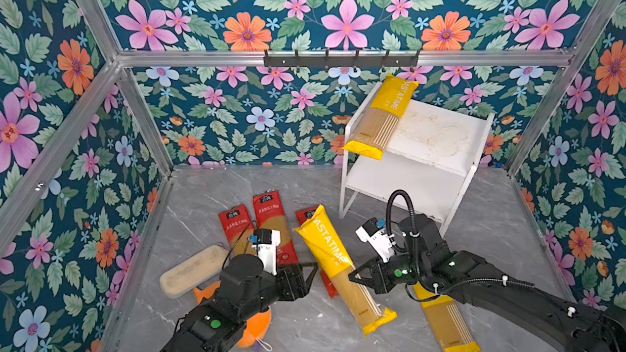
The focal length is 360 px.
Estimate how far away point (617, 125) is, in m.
0.835
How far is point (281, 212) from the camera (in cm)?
109.9
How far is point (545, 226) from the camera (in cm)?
110.9
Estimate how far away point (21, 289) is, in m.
0.693
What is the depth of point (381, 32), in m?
0.909
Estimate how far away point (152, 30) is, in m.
0.910
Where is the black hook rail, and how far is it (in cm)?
(296, 62), 94.1 cm
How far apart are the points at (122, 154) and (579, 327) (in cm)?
110.3
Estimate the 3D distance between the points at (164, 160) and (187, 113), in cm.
21.0
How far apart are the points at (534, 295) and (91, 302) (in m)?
0.954
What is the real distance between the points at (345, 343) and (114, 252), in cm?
67.1
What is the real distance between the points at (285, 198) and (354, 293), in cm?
45.3
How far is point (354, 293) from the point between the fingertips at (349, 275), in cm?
4.0
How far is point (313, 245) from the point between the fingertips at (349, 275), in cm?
10.8
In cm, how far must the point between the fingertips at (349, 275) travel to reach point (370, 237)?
11.3
